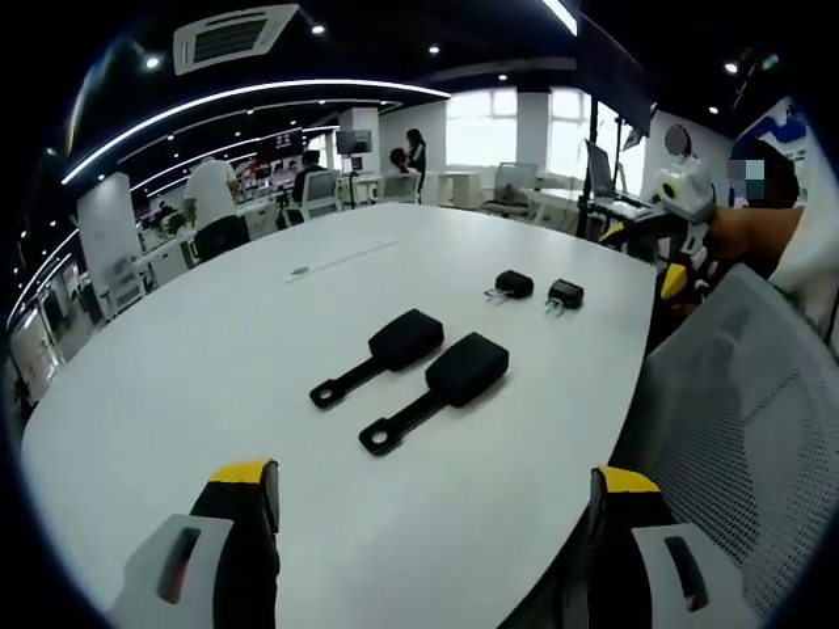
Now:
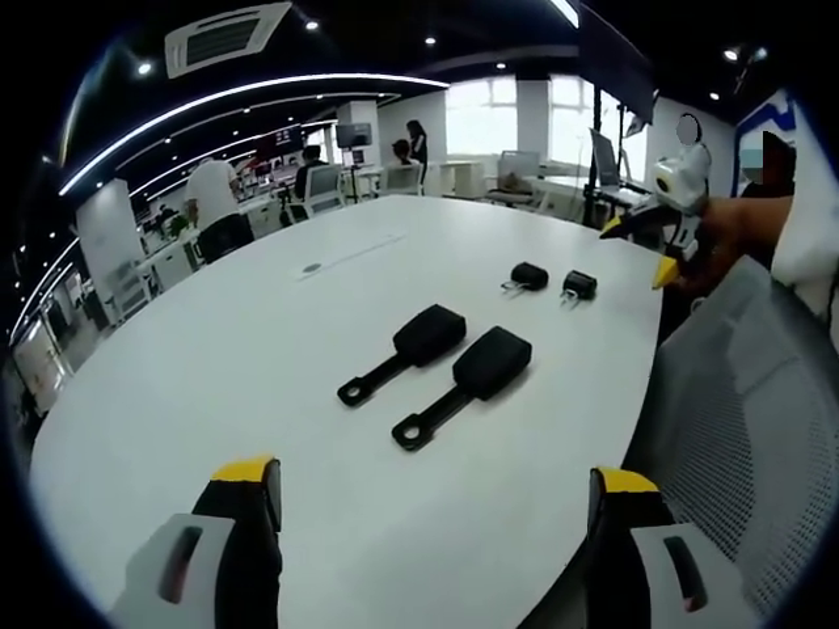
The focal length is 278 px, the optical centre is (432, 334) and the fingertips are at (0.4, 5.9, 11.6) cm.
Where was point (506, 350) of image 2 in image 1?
[482, 357]
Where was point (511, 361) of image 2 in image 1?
[487, 368]
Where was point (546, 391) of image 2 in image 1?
[524, 399]
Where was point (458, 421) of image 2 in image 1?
[429, 426]
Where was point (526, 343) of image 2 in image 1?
[503, 350]
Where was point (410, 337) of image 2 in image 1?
[386, 341]
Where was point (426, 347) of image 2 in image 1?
[405, 352]
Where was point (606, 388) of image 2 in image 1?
[588, 397]
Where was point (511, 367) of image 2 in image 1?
[487, 374]
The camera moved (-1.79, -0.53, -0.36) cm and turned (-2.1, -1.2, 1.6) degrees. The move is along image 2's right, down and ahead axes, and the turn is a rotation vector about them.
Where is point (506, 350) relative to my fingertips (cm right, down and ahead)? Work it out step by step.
Match in image 1: (482, 357)
Lens distortion: too large to triangulate
Estimated depth ≈ 25.8 cm
Right of the camera ≈ 7.1 cm
Down from the camera ≈ 1.5 cm
Offset = (right, down, depth) − fingertips = (7.1, 1.5, 25.8) − (0.4, 5.9, 11.6) = (6.7, -4.4, 14.2) cm
Between the fingers? no
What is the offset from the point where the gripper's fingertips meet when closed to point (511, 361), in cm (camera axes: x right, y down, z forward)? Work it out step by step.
Match in image 1: (487, 368)
Lens distortion: too large to triangulate
Estimated depth ≈ 25.1 cm
Right of the camera ≈ 7.4 cm
Down from the camera ≈ 2.5 cm
Offset = (right, down, depth) − fingertips = (7.4, 2.5, 25.1) − (0.4, 5.9, 11.6) = (7.0, -3.4, 13.5) cm
Between the fingers? no
